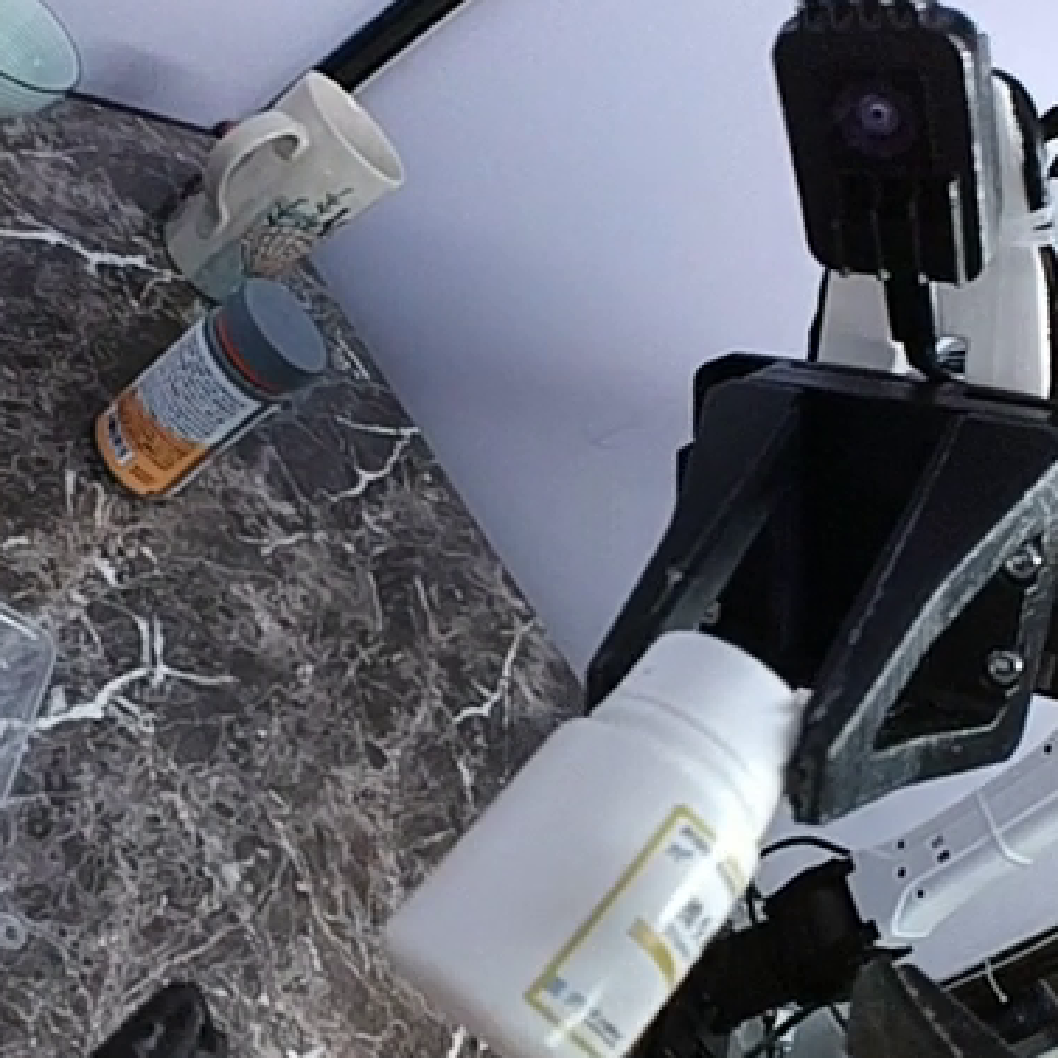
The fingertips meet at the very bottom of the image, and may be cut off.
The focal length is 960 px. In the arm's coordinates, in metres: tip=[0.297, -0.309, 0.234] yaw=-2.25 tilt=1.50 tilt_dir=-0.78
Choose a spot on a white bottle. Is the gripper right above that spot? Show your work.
White bottle: at (562, 921)
Spot straight below the gripper: (518, 1040)
Offset right in the picture ≈ -0.001 m
Offset up in the picture ≈ 0.014 m
Picture right, in the arm's axes = (cos(yaw), sin(yaw)) = (cos(-2.25), sin(-2.25)) = (-0.628, -0.778)
Picture up, in the arm's axes = (-sin(yaw), cos(yaw)) = (0.778, -0.628)
Move = offset right * picture right + offset up * picture up = -0.001 * (-0.628, -0.778) + 0.014 * (0.778, -0.628) = (0.012, -0.008) m
Target = tip + move = (0.297, -0.309) + (0.012, -0.008) = (0.309, -0.317) m
Distance to move = sqrt(0.012^2 + (-0.008)^2) = 0.014 m
Lined up (within 0.02 m)? 0.014 < 0.02, so yes
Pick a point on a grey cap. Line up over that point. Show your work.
Grey cap: at (270, 332)
Spot straight below the gripper: (518, 1040)
Offset right in the picture ≈ -0.038 m
Offset up in the picture ≈ 0.320 m
Picture right, in the arm's axes = (cos(yaw), sin(yaw)) = (cos(-2.25), sin(-2.25)) = (-0.628, -0.778)
Picture up, in the arm's axes = (-sin(yaw), cos(yaw)) = (0.778, -0.628)
Move = offset right * picture right + offset up * picture up = -0.038 * (-0.628, -0.778) + 0.320 * (0.778, -0.628) = (0.273, -0.171) m
Target = tip + move = (0.297, -0.309) + (0.273, -0.171) = (0.570, -0.480) m
Distance to move = sqrt(0.273^2 + (-0.171)^2) = 0.322 m
Lined up to begin with (within 0.02 m)? 0.322 >= 0.02, so no
